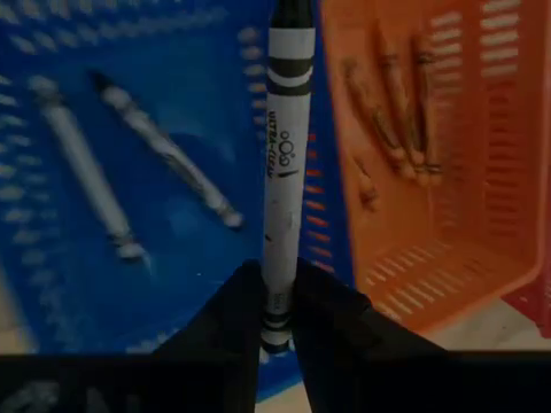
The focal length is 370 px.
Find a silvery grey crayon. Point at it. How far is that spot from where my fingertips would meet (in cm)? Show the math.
Where the fingertips would meet: at (279, 275), depth ≈ 11.0 cm
Silvery grey crayon: at (56, 114), depth ≈ 14.1 cm
Forward = object depth − fingertip depth = 14.1 − 11.0 = 3.1 cm
Right of the fingertips ≈ -8.2 cm
Down from the fingertips ≈ -5.6 cm
Straight-line distance = √(forward² + right² + down²) = √(3.1² + (-8.2)² + (-5.6)²) = 10.4 cm
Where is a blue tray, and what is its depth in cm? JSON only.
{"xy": [102, 304], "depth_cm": 17.0}
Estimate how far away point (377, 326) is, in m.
0.065
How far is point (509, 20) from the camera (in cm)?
16.4
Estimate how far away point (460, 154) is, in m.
0.194
